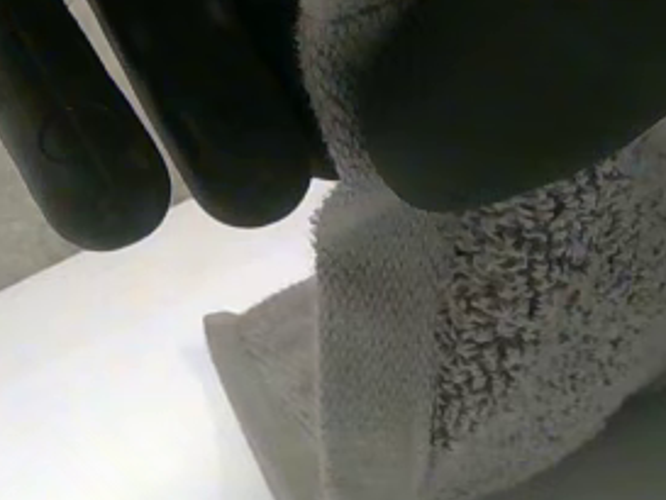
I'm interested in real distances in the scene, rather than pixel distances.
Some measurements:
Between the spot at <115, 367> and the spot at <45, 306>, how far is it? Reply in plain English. From the spot at <45, 306> to the spot at <115, 367> it is 119 mm.
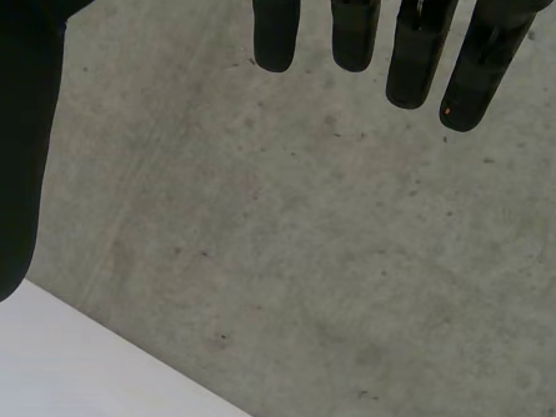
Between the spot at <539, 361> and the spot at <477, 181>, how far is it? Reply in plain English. From the spot at <477, 181> to the spot at <539, 361> it is 236 mm.
